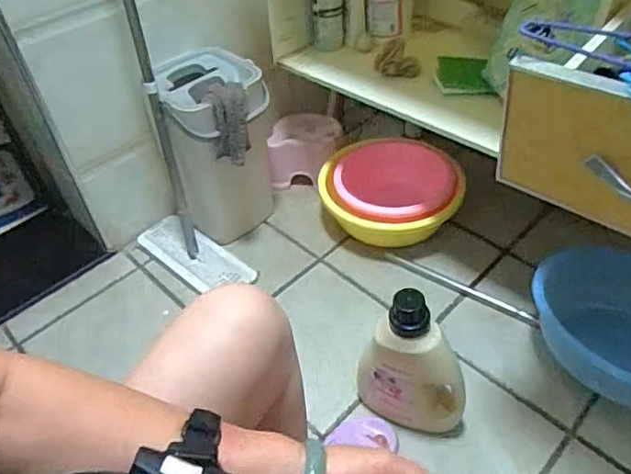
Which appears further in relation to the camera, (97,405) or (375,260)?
(375,260)

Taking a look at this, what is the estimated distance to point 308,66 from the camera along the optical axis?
1.139m

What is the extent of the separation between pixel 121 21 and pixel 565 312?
3.377 ft

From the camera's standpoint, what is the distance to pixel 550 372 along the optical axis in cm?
98.3

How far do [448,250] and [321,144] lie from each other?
42.8 centimetres

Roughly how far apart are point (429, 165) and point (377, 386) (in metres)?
0.637

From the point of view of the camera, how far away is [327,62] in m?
1.186

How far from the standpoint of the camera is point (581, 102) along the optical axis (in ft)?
1.643

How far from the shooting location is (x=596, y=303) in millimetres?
1035

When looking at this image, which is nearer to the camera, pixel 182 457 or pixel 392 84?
pixel 182 457

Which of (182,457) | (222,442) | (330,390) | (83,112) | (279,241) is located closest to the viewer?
(182,457)

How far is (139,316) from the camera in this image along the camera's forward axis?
1.134 meters

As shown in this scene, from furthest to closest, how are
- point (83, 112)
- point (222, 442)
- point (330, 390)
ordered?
point (83, 112)
point (330, 390)
point (222, 442)

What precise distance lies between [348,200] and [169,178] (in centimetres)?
41.5

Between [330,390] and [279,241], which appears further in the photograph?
[279,241]

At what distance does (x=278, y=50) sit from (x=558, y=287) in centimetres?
79.5

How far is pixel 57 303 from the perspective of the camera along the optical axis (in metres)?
1.190

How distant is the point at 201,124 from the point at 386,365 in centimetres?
58.9

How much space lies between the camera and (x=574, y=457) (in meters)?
0.876

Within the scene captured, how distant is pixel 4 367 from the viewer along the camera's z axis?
1.138 ft

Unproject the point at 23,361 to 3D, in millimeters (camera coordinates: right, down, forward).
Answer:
(-201, 85, 357)

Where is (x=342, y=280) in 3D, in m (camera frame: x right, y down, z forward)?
(0.061, 0.099, 1.198)

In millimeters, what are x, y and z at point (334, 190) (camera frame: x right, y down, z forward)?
(44, -108, 1222)
